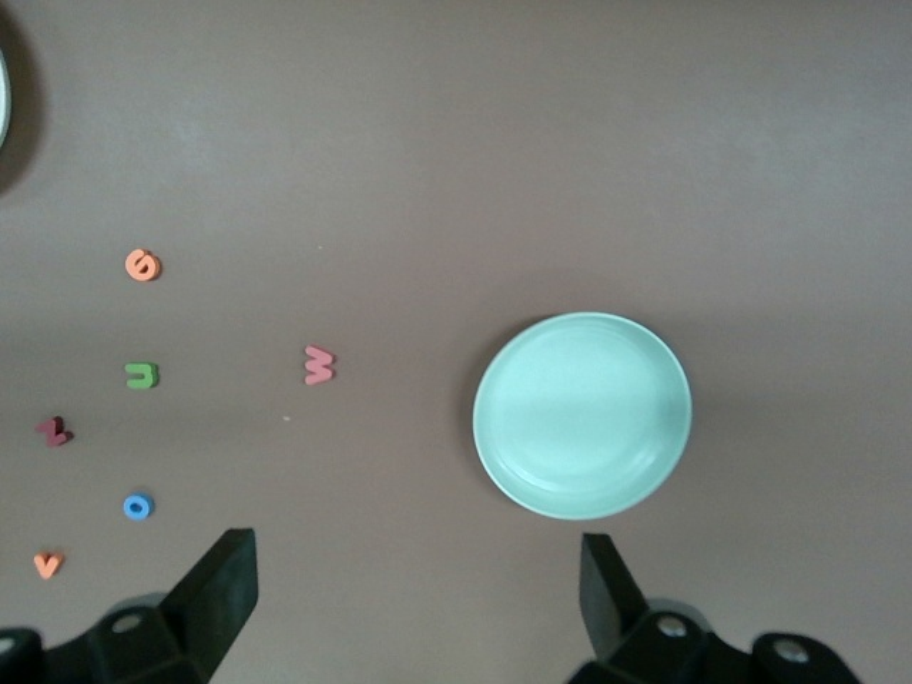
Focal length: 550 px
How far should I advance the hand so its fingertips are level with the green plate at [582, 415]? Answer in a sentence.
The forward distance from the fingertips along the approach axis to the green plate at [582, 415] is 34.9 centimetres.
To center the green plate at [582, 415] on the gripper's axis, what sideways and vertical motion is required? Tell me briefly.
It's 12.9 centimetres right and 4.8 centimetres down.
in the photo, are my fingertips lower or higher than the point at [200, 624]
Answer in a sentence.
The fingertips are higher in the photo.
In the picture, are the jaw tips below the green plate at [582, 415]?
Yes.
